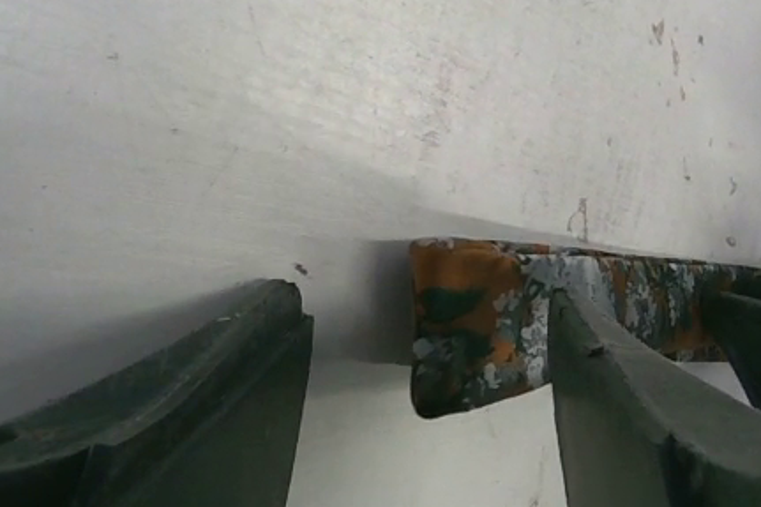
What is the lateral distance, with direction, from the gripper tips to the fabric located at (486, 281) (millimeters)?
right by 13mm
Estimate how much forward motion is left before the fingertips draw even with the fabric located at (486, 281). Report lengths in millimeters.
13mm
